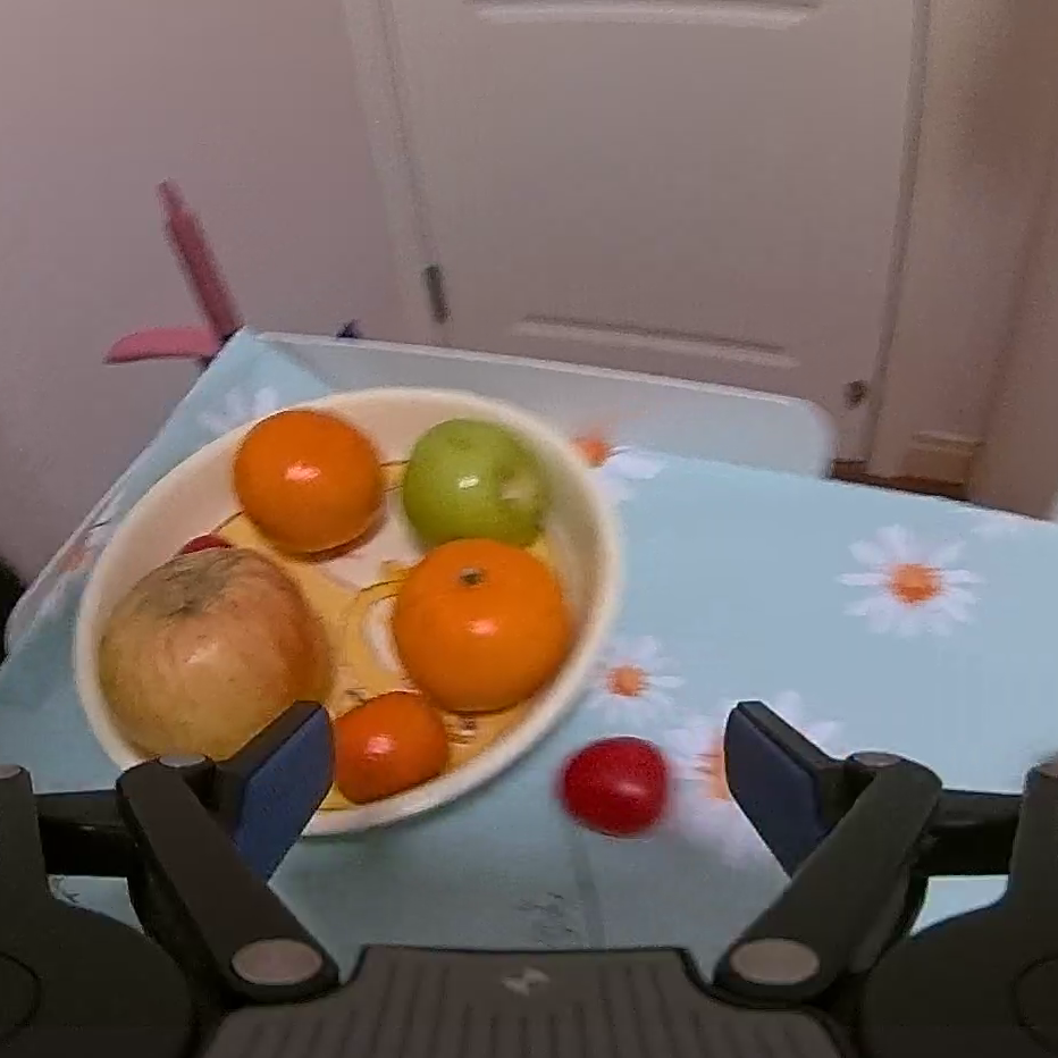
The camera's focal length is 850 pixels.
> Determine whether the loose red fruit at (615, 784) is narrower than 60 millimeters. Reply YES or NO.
YES
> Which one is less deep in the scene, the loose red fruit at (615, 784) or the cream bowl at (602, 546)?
the loose red fruit
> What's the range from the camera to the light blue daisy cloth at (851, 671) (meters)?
0.276 meters
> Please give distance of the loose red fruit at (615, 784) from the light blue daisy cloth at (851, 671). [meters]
0.100 meters
